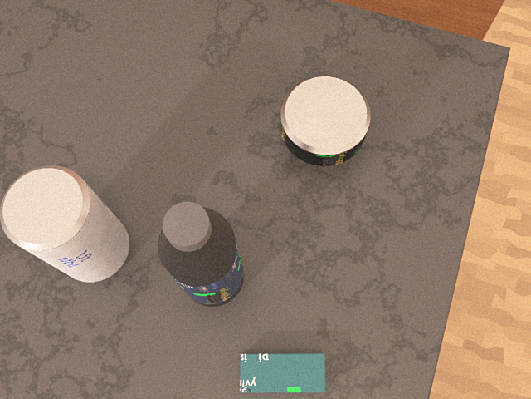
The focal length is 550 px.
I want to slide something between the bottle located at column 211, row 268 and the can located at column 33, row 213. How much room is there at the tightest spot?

about 5 centimeters

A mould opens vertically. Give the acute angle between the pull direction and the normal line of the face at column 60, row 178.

about 0 degrees

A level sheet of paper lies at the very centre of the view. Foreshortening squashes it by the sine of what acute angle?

about 70 degrees

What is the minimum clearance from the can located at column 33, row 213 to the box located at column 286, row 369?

about 14 centimeters

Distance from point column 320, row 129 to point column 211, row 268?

about 19 centimeters

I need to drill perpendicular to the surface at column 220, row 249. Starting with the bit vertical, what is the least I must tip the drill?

about 65 degrees

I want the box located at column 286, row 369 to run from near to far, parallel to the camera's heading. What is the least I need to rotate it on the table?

about 87 degrees

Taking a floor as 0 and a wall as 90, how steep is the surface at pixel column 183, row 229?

about 0 degrees

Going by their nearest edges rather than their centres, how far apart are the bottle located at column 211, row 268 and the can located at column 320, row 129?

about 11 centimeters

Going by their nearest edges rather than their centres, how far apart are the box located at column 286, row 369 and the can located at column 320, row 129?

about 18 centimeters

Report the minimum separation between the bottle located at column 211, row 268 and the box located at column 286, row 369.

about 5 centimeters

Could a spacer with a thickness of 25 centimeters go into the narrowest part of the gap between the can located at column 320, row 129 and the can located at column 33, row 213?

no

